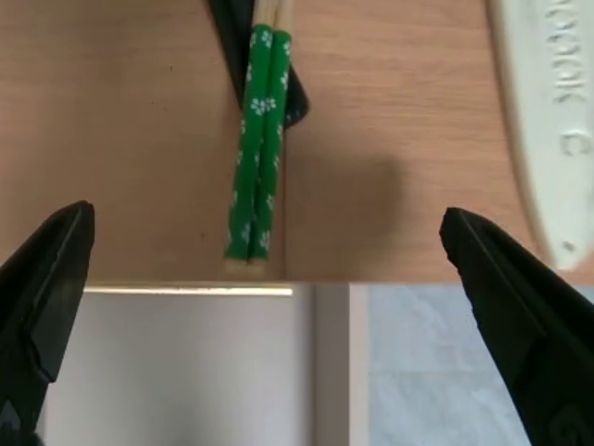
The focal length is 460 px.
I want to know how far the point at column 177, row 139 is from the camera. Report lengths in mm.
169

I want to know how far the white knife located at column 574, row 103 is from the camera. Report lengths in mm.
200

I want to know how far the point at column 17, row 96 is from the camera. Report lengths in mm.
158

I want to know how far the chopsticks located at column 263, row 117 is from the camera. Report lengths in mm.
173

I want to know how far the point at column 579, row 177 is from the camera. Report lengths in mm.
197

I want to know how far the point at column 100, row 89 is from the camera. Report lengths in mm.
164

